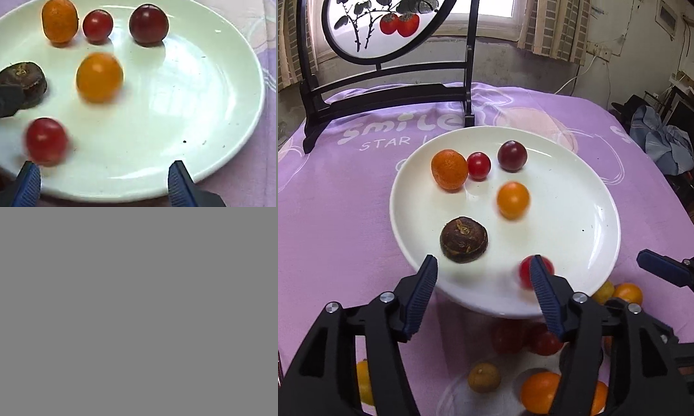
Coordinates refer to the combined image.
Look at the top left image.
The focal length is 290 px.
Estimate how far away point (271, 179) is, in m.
0.177
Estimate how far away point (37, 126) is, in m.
0.183
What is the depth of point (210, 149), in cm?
18.4
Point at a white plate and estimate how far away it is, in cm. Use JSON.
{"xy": [202, 131], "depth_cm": 20.4}
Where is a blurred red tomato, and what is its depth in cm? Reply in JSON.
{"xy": [46, 140], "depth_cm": 18.0}
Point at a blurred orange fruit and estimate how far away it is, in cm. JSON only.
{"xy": [99, 77], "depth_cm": 22.0}
